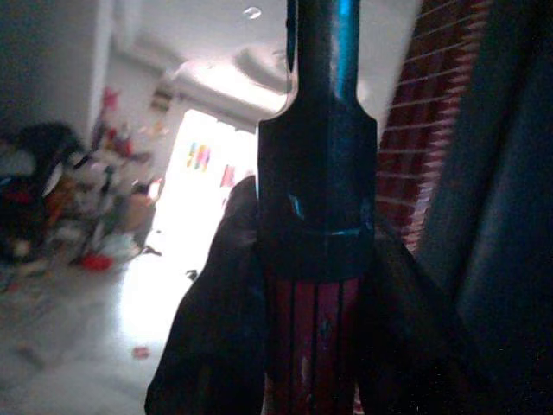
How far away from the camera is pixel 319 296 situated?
6.4 cm

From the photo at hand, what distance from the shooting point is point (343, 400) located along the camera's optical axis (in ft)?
0.235

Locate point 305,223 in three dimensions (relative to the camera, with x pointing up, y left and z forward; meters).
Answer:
(-0.003, -0.004, 0.062)

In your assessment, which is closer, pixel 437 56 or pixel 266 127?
pixel 266 127

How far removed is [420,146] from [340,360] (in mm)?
618

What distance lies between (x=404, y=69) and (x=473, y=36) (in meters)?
0.140

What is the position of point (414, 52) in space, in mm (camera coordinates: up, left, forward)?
(321, -278, 728)

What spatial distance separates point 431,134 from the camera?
0.610 meters

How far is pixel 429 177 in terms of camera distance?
0.594 meters

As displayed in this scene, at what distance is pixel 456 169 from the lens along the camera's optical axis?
60.2 cm

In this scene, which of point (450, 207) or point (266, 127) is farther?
point (450, 207)

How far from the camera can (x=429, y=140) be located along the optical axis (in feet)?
2.000

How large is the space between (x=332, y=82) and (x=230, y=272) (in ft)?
0.123

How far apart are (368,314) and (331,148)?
31mm

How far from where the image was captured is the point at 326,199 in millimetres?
61

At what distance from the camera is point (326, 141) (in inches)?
2.38

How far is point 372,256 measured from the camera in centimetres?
6.8

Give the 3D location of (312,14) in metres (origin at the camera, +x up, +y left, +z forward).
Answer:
(0.034, -0.006, 0.063)

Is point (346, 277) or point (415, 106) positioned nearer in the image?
point (346, 277)

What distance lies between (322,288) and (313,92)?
1.37 inches

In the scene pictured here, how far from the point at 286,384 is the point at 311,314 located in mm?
17
